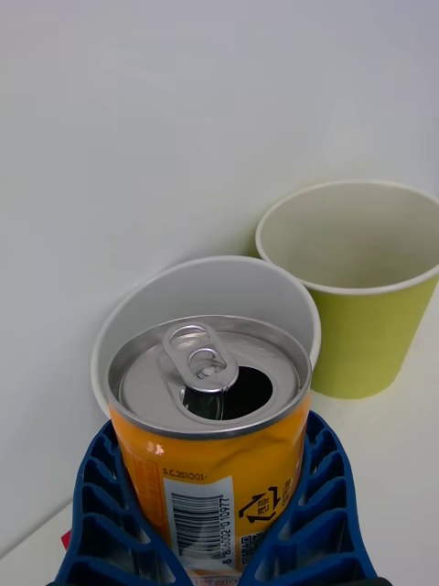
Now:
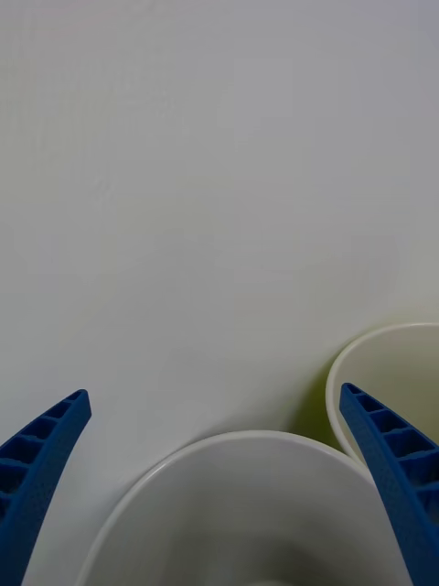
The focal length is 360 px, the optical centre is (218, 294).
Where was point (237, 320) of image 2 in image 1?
[181, 177]
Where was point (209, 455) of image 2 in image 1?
[174, 280]
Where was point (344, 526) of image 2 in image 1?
[268, 315]
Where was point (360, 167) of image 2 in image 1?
[264, 53]
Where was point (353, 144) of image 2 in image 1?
[255, 33]
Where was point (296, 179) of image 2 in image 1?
[212, 65]
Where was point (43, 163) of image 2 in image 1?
[29, 56]
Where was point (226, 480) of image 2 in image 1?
[188, 298]
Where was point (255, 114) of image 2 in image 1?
[172, 13]
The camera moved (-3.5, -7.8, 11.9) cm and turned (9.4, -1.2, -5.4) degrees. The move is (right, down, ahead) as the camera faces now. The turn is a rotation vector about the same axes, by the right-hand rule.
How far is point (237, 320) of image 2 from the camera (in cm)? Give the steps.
In image 1: (181, 177)
Lens distortion: small
With the camera's turn undone = (181, 177) rotated by (-9.4, 1.2, 5.4) degrees = (198, 237)
Parallax in y = 237 - 320 = -83 px
Pixels from centre = 237 - 294 = -57 px
Depth = (focal length × move down - pixels from centre × move ahead) / parallax = (360 × (-7.8) - (-57) × 11.9) / (-83) = (-2808 - (-678.3)) / (-83) = -2129.7 / (-83) = 25.7 cm
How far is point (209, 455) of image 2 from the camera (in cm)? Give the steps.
In image 1: (174, 280)
Lens distortion: small
With the camera's turn undone = (174, 280) rotated by (-9.4, 1.2, 5.4) degrees = (180, 335)
Parallax in y = 335 - 455 = -120 px
Pixels from centre = 335 - 294 = 41 px
Depth = (focal length × move down - pixels from centre × move ahead) / parallax = (360 × (-7.8) - 41 × 11.9) / (-120) = (-2808 - 487.9) / (-120) = -3295.9 / (-120) = 27.5 cm
